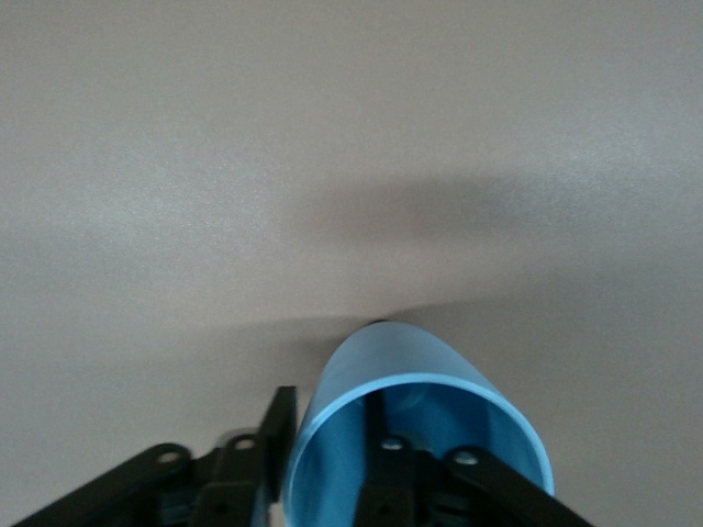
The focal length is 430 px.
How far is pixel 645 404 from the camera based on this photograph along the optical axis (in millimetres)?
223

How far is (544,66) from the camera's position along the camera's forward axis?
20.1 centimetres

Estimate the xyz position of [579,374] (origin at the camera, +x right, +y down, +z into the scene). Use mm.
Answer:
(117, 56, 220)

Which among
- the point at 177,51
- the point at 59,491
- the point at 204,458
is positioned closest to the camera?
the point at 204,458

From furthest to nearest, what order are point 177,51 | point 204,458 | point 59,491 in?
1. point 59,491
2. point 177,51
3. point 204,458

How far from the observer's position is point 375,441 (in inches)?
4.78

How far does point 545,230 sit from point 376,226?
3.32 inches

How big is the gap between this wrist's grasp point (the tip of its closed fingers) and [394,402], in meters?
0.056

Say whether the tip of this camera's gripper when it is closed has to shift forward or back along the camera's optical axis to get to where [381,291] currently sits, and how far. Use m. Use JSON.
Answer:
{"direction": "forward", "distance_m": 0.049}

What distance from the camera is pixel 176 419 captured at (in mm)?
219

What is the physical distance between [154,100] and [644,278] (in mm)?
256

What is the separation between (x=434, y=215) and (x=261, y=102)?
0.098m

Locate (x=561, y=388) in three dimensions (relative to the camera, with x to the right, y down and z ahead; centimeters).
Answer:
(10.8, 6.3, 22.1)

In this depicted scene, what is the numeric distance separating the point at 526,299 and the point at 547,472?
109 mm

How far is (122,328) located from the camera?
0.212 m

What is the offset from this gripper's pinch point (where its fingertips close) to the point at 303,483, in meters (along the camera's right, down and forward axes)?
(-0.006, 0.008, -0.027)

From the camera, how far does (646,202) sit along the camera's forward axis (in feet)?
0.690

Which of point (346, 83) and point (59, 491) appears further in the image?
point (59, 491)

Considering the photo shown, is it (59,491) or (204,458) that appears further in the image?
(59,491)

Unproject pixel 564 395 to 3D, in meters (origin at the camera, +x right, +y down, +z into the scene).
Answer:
(0.110, 0.067, 0.222)

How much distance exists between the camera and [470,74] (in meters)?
0.201

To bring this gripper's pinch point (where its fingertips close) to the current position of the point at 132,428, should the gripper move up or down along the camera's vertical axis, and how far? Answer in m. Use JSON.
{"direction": "down", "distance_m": 0.021}

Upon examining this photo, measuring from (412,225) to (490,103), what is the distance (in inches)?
2.71

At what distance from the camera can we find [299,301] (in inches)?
8.36

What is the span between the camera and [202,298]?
211 millimetres

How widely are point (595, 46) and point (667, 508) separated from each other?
245mm

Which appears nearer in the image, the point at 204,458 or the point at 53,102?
the point at 204,458
